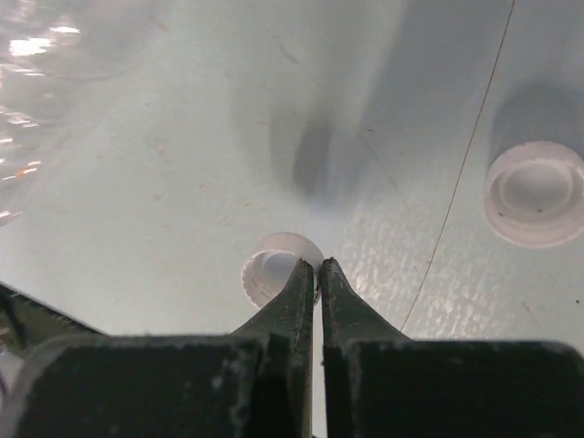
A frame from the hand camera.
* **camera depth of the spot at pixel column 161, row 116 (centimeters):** 17.5
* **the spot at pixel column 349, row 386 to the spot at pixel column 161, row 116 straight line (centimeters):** 16.6
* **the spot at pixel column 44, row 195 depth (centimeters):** 24.9
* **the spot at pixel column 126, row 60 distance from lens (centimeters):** 16.7
